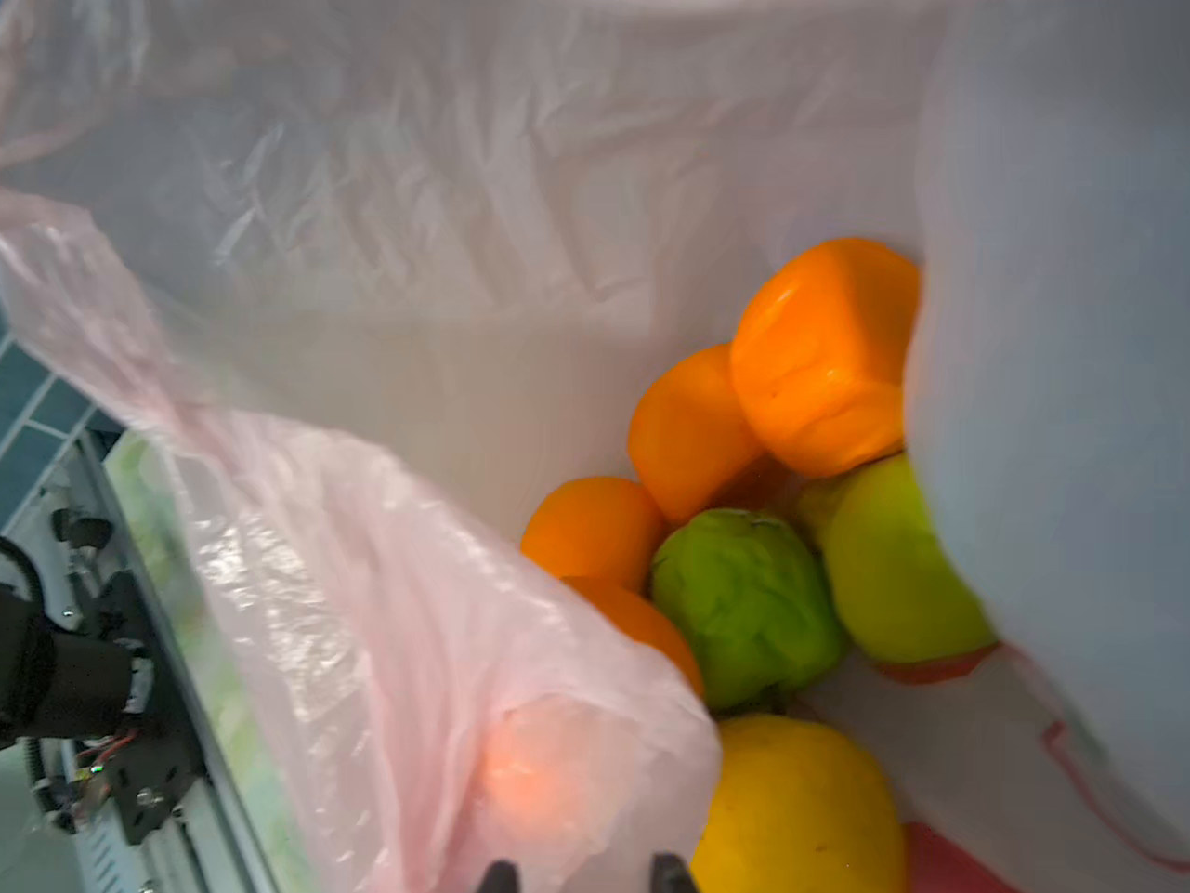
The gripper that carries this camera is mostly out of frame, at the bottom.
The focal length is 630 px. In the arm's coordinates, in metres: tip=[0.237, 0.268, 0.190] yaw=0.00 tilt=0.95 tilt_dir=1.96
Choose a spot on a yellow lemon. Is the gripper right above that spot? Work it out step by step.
Yellow lemon: pixel (797, 867)
Spot straight below the gripper: (734, 852)
Offset right in the picture ~ 0.016 m
Offset up in the picture ~ -0.003 m
Picture right, in the arm's axes = (cos(yaw), sin(yaw)) = (cos(0.00), sin(0.00)) = (1.000, 0.000)
Picture up, in the arm's axes = (-sin(yaw), cos(yaw)) = (0.000, 1.000)
Move = offset right * picture right + offset up * picture up = 0.016 * (1.000, 0.000) + (-0.003) * (0.000, 1.000) = (0.016, -0.003) m
New position = tip + move = (0.237, 0.268) + (0.016, -0.003) = (0.253, 0.265) m
Distance to move = sqrt(0.016**2 + (-0.003)**2) = 0.016 m
Lined up (within 0.02 m)? 0.016 < 0.02, so yes
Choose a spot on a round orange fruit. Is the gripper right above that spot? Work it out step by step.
Round orange fruit: pixel (822, 336)
Spot straight below the gripper: (734, 852)
Offset right in the picture ~ 0.046 m
Offset up in the picture ~ 0.137 m
Picture right, in the arm's axes = (cos(yaw), sin(yaw)) = (cos(0.00), sin(0.00)) = (1.000, 0.000)
Picture up, in the arm's axes = (-sin(yaw), cos(yaw)) = (0.000, 1.000)
Move = offset right * picture right + offset up * picture up = 0.046 * (1.000, 0.000) + 0.137 * (0.000, 1.000) = (0.046, 0.137) m
New position = tip + move = (0.237, 0.268) + (0.046, 0.137) = (0.283, 0.405) m
Distance to move = sqrt(0.046**2 + 0.137**2) = 0.145 m
Lined up (within 0.02 m)? 0.145 >= 0.02, so no
